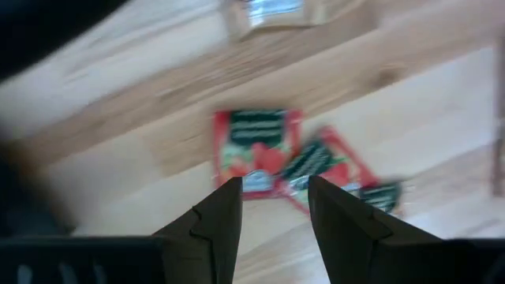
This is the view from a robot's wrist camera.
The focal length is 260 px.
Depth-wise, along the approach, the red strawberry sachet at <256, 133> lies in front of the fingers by 9 centimetres.
